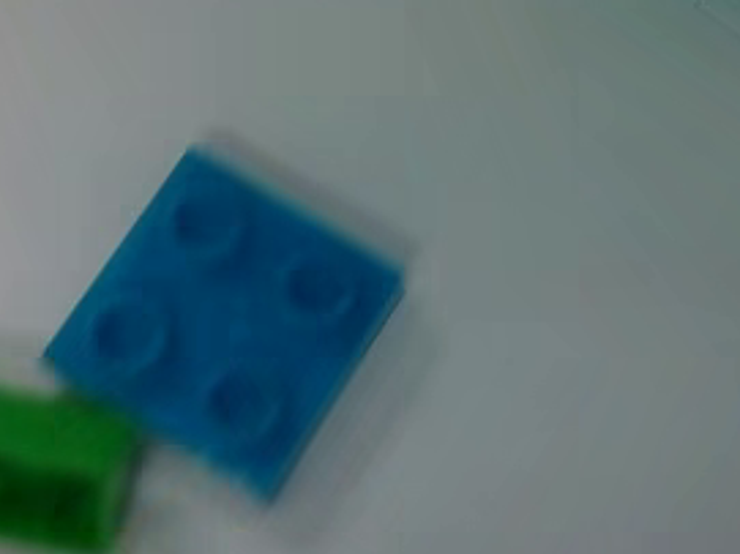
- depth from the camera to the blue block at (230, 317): 19.3 centimetres
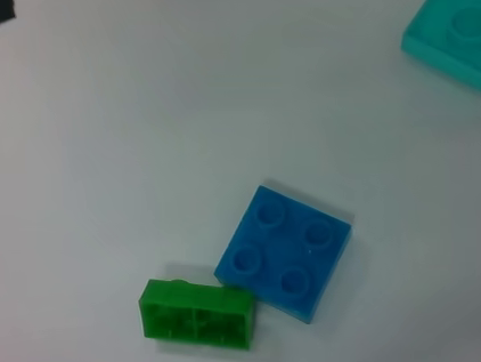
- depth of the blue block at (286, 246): 20.0 centimetres
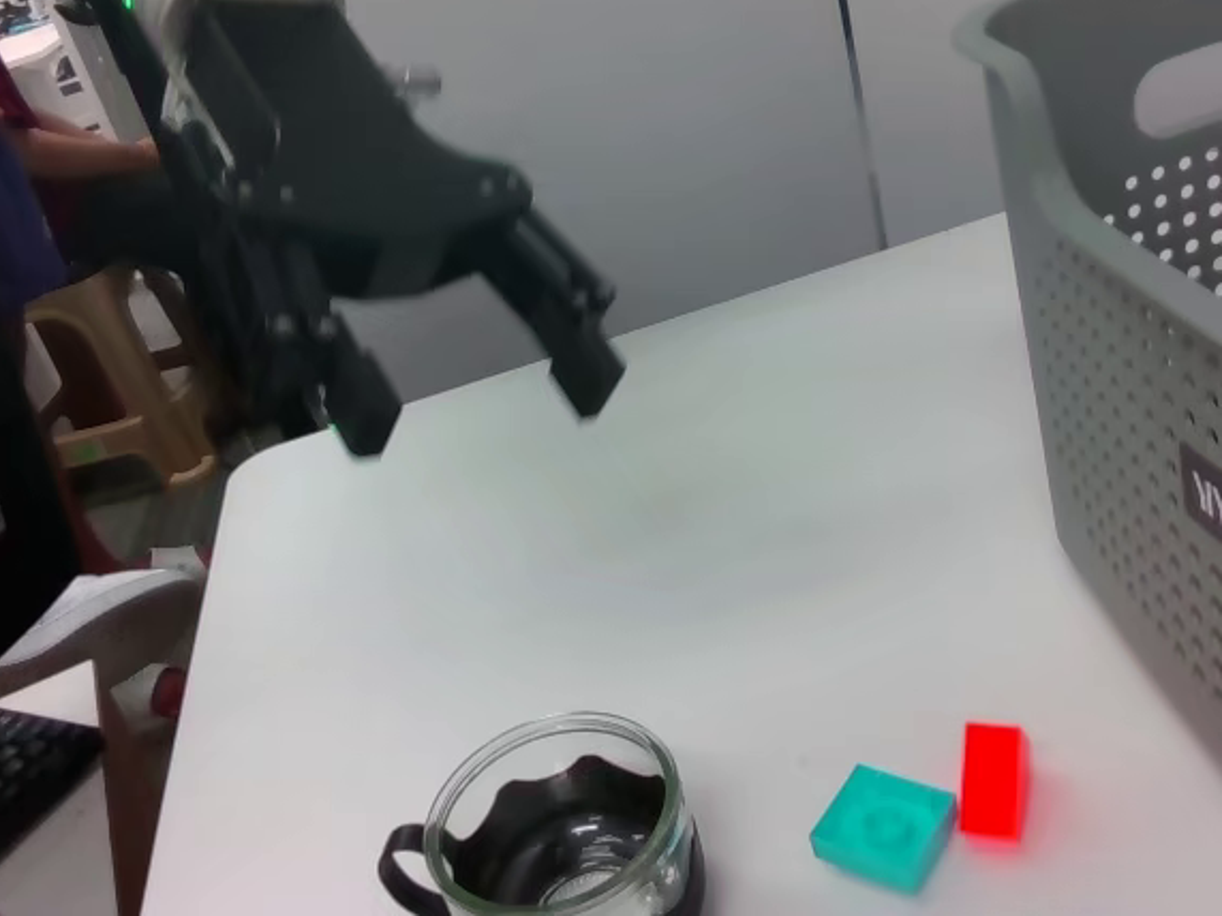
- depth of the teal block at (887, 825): 37.2 centimetres
